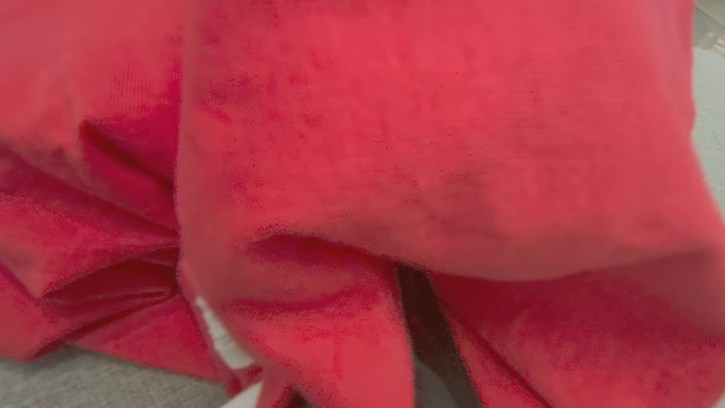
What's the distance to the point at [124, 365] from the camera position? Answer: 12.7 cm
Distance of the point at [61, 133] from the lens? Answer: 8.8 cm
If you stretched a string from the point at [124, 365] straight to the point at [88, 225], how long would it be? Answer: 4.8 cm
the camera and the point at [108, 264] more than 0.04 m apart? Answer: yes
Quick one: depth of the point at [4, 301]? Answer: 10.8 cm
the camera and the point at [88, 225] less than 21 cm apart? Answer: yes
